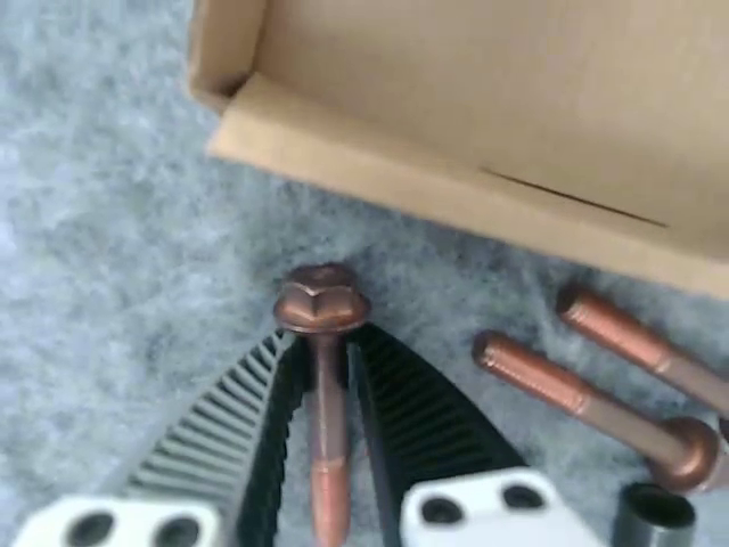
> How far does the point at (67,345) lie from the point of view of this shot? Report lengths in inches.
4.8
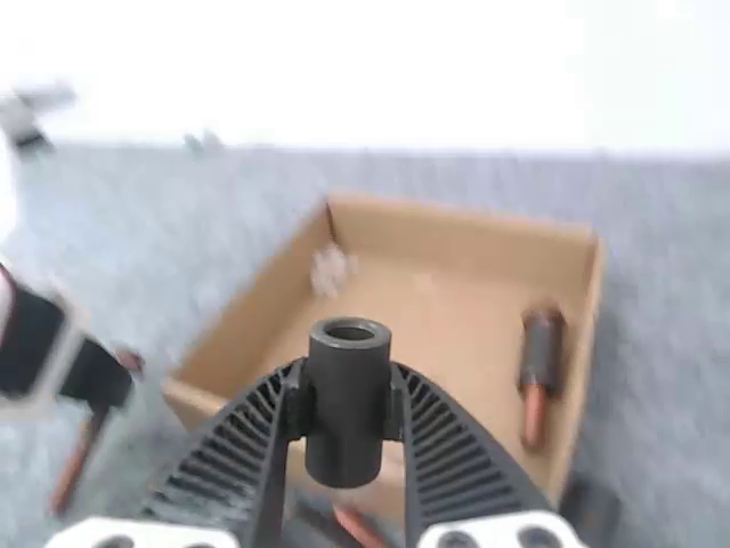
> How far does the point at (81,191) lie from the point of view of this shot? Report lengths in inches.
19.6
